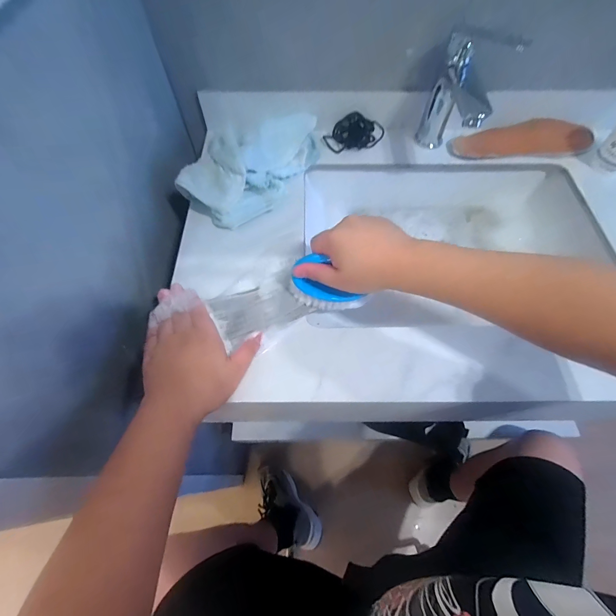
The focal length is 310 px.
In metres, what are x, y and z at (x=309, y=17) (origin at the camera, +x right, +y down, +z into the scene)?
(0.003, -0.437, 0.466)

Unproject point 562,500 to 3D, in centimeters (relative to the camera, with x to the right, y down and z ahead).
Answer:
(45.4, 34.2, 55.3)

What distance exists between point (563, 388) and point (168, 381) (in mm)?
427

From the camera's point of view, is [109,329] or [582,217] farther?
[582,217]

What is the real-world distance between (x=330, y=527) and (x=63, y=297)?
999mm

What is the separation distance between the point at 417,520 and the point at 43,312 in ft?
3.860

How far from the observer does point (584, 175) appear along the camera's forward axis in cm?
51.2

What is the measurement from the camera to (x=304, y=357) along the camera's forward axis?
37.4 cm

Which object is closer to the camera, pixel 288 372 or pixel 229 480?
pixel 288 372

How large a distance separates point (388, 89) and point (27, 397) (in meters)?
0.629

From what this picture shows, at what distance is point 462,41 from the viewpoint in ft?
1.349

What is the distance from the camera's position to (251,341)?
0.360 meters

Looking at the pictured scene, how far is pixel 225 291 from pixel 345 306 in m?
0.157

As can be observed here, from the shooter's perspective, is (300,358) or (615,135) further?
(615,135)

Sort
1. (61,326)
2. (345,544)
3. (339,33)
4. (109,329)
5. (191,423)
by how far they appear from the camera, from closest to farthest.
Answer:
(191,423), (61,326), (109,329), (339,33), (345,544)

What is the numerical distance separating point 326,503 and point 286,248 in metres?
0.904

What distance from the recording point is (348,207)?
59.0cm

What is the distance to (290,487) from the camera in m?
0.980

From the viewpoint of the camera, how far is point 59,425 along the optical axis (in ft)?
0.993

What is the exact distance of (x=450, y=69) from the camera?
43.3cm

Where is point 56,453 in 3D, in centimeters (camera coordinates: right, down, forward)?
(-24.0, 13.9, 29.5)

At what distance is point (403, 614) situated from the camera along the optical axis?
28.0 centimetres

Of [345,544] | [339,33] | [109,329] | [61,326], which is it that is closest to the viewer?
[61,326]
